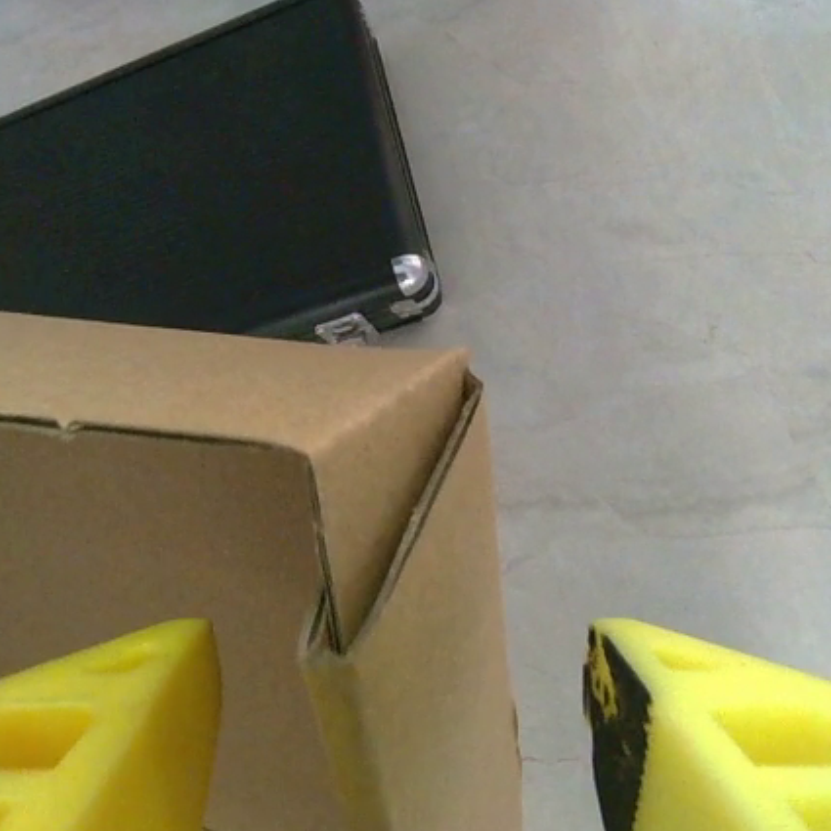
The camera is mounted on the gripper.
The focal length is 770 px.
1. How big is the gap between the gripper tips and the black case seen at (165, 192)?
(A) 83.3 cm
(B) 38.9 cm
(B) 38.9 cm
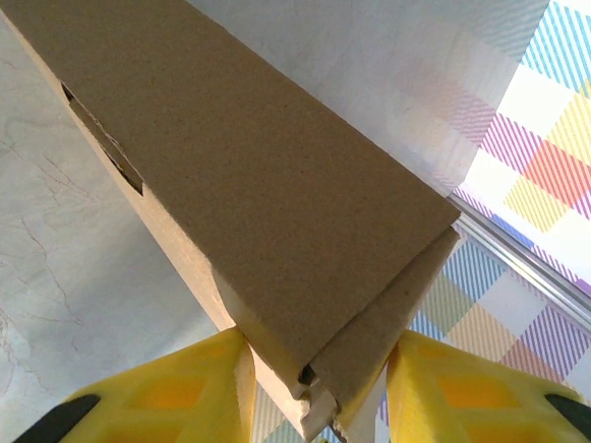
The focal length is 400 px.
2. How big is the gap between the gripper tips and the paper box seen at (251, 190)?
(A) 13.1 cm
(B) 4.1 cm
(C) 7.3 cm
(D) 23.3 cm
(B) 4.1 cm
